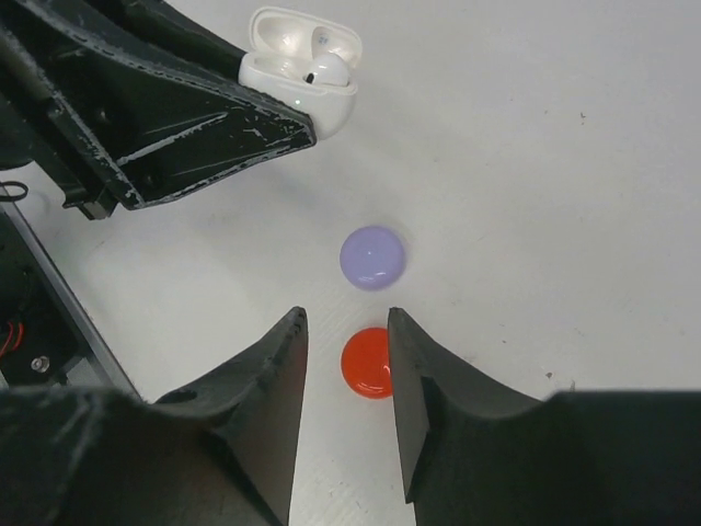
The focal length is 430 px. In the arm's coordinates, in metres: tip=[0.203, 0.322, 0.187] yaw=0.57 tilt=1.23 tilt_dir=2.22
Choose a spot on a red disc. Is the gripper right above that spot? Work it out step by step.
Red disc: at (366, 353)
Spot straight below the gripper: (396, 369)
Gap right in the image ~ -0.018 m
Gap up in the image ~ 0.008 m
Image right, in the arm's axes = (cos(yaw), sin(yaw)) = (cos(0.57), sin(0.57)) = (0.842, 0.540)
Image up, in the arm's axes = (-sin(yaw), cos(yaw)) = (-0.540, 0.842)
Move = gap right * image right + gap up * image up = -0.018 * (0.842, 0.540) + 0.008 * (-0.540, 0.842) = (-0.019, -0.003) m
Goal = tip + move = (0.203, 0.322) + (-0.019, -0.003) = (0.184, 0.319) m
Length of the move = sqrt((-0.019)**2 + (-0.003)**2) = 0.019 m
Lined up (within 0.02 m)? 0.019 < 0.02, so yes
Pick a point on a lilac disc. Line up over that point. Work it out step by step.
Lilac disc: at (374, 258)
Spot straight below the gripper: (396, 369)
Gap right in the image ~ -0.012 m
Gap up in the image ~ 0.078 m
Image right, in the arm's axes = (cos(yaw), sin(yaw)) = (cos(0.57), sin(0.57)) = (0.842, 0.540)
Image up, in the arm's axes = (-sin(yaw), cos(yaw)) = (-0.540, 0.842)
Move = gap right * image right + gap up * image up = -0.012 * (0.842, 0.540) + 0.078 * (-0.540, 0.842) = (-0.052, 0.059) m
Goal = tip + move = (0.203, 0.322) + (-0.052, 0.059) = (0.151, 0.381) m
Length of the move = sqrt((-0.052)**2 + 0.059**2) = 0.079 m
Lined up before the move (within 0.02 m)? 0.079 >= 0.02, so no
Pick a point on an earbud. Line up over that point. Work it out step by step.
Earbud: at (330, 70)
Spot straight below the gripper: (396, 369)
Gap right in the image ~ -0.005 m
Gap up in the image ~ 0.097 m
Image right, in the arm's axes = (cos(yaw), sin(yaw)) = (cos(0.57), sin(0.57)) = (0.842, 0.540)
Image up, in the arm's axes = (-sin(yaw), cos(yaw)) = (-0.540, 0.842)
Move = gap right * image right + gap up * image up = -0.005 * (0.842, 0.540) + 0.097 * (-0.540, 0.842) = (-0.057, 0.079) m
Goal = tip + move = (0.203, 0.322) + (-0.057, 0.079) = (0.146, 0.401) m
Length of the move = sqrt((-0.057)**2 + 0.079**2) = 0.097 m
Lined up before the move (within 0.02 m)? 0.097 >= 0.02, so no
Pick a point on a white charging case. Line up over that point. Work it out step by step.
White charging case: at (288, 38)
Spot straight below the gripper: (396, 369)
Gap right in the image ~ -0.022 m
Gap up in the image ~ 0.114 m
Image right, in the arm's axes = (cos(yaw), sin(yaw)) = (cos(0.57), sin(0.57)) = (0.842, 0.540)
Image up, in the arm's axes = (-sin(yaw), cos(yaw)) = (-0.540, 0.842)
Move = gap right * image right + gap up * image up = -0.022 * (0.842, 0.540) + 0.114 * (-0.540, 0.842) = (-0.080, 0.084) m
Goal = tip + move = (0.203, 0.322) + (-0.080, 0.084) = (0.123, 0.406) m
Length of the move = sqrt((-0.080)**2 + 0.084**2) = 0.116 m
Lined up before the move (within 0.02 m)? 0.116 >= 0.02, so no
